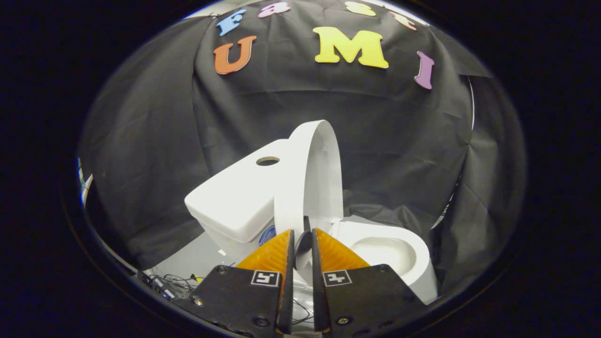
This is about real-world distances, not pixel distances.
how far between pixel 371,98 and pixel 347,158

They're about 47.7 cm apart.

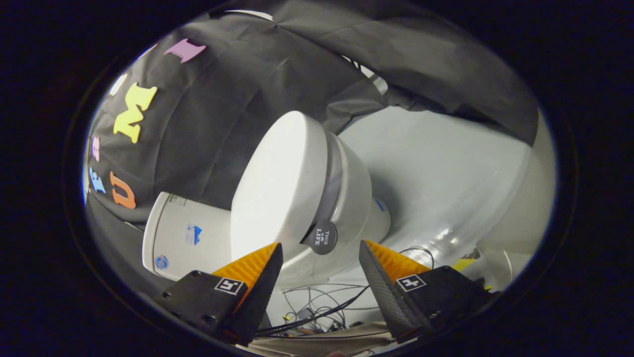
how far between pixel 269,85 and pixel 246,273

They're about 96.9 cm apart.

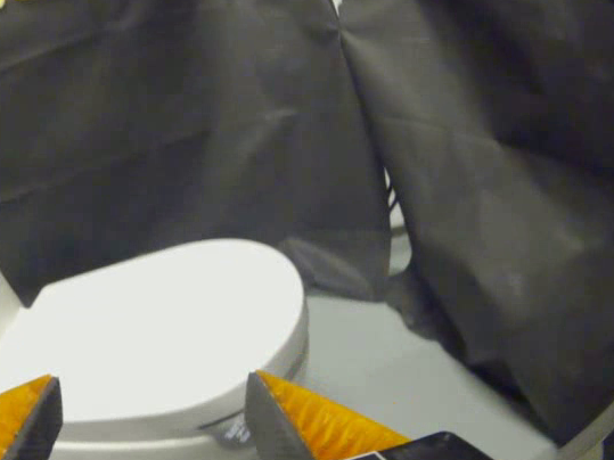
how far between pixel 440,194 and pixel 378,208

They're about 39.3 cm apart.

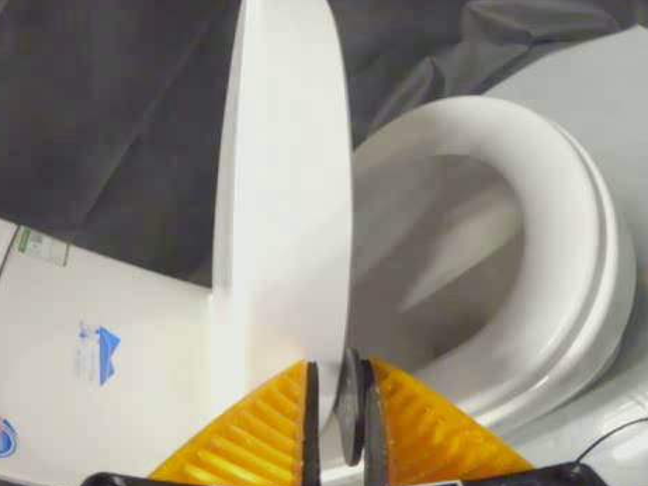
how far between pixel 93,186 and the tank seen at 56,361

They're about 72.0 cm apart.

